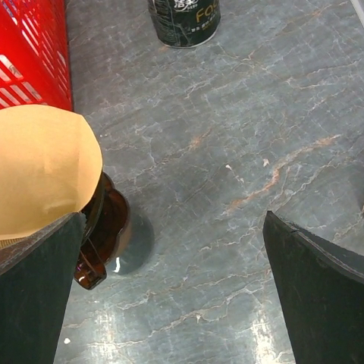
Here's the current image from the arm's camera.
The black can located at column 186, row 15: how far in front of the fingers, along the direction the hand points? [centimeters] 36.4
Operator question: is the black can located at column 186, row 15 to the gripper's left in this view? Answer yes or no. No
